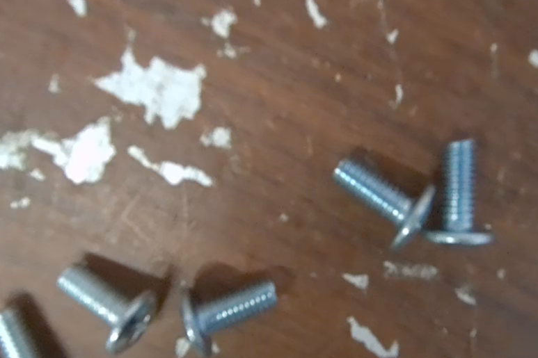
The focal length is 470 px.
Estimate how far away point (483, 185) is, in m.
0.080
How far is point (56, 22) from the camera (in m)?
0.072
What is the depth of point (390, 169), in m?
0.079
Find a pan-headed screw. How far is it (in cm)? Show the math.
Position in the image: (129, 315)
Edge pixels: (91, 271), (141, 335)
Span in pixels = √((141 − 91)² + (335 − 271)²) = 81 px
True span ≈ 1.3 cm
Depth = focal length × true span / span in pixels = 470 × 1.3 / 81 = 7.5 cm
